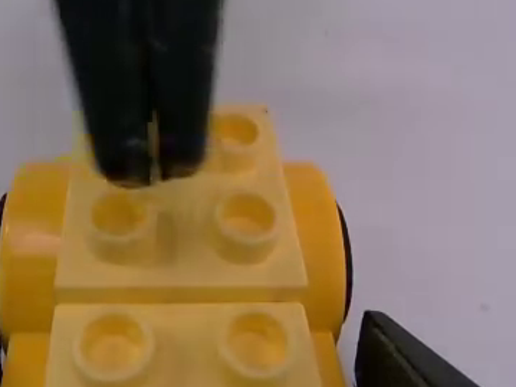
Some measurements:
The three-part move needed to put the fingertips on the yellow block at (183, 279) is 0 inches right, 1 inch up and 0 inches back.
